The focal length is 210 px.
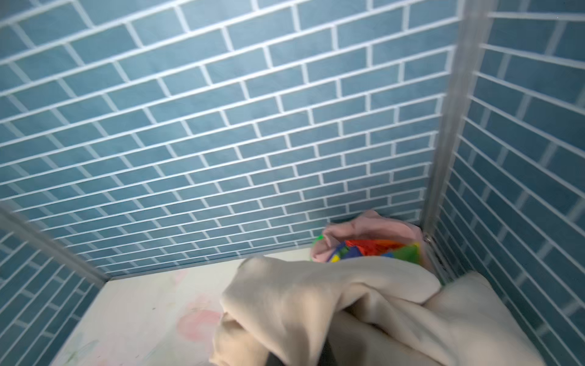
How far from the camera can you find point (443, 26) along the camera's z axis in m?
0.352

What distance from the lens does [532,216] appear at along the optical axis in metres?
0.340

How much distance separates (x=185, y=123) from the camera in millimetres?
476

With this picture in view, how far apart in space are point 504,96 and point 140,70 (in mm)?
672

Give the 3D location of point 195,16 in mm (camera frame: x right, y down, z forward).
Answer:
(-177, -281, 355)

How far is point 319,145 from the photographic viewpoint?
49.8 cm

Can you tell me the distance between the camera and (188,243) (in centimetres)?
72.7

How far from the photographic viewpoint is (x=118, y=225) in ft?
2.165

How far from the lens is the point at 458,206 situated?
1.667 feet

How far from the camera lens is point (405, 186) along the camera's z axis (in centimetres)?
56.7

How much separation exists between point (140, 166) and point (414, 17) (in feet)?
2.210

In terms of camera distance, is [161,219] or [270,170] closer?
[270,170]

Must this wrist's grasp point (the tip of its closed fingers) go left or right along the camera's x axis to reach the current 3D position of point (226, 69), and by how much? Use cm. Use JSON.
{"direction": "left", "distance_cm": 13.9}

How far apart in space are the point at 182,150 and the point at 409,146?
22.06 inches

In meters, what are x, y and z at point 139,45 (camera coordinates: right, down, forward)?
(-0.296, -0.254, 0.384)

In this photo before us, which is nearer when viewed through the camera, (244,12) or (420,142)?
(244,12)

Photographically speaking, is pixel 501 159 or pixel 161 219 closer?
pixel 501 159

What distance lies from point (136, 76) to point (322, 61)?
375 millimetres

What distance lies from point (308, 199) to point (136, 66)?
1.575 ft

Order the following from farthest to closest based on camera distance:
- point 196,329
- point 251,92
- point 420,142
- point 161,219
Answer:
point 161,219 → point 196,329 → point 420,142 → point 251,92

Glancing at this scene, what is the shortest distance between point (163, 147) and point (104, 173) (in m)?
0.190

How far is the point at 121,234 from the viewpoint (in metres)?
0.686

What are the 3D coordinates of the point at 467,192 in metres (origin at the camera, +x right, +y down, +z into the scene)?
(0.392, 0.005, 0.473)

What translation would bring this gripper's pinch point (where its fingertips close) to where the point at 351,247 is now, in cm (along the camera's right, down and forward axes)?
(11.8, 6.6, 35.0)

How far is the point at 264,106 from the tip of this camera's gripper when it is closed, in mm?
419

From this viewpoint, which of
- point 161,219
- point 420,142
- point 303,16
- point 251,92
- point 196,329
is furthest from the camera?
point 161,219

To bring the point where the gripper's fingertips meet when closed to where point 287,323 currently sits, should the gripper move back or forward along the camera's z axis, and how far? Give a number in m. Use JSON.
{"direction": "back", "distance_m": 0.019}
